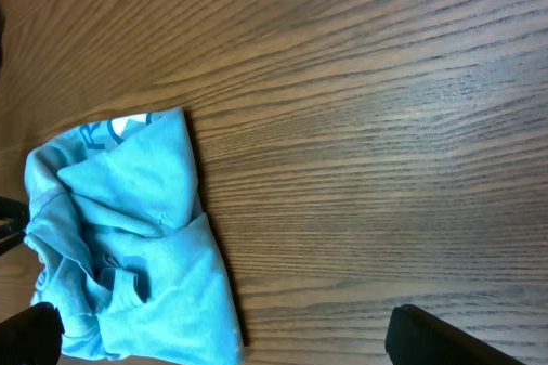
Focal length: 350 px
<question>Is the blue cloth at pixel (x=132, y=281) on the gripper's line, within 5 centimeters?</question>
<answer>nope</answer>
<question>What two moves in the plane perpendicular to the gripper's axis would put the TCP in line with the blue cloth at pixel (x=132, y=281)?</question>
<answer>left 7.4 centimeters / down 10.7 centimeters</answer>
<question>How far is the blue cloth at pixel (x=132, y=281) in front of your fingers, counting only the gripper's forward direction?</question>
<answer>approximately 15.1 centimeters</answer>
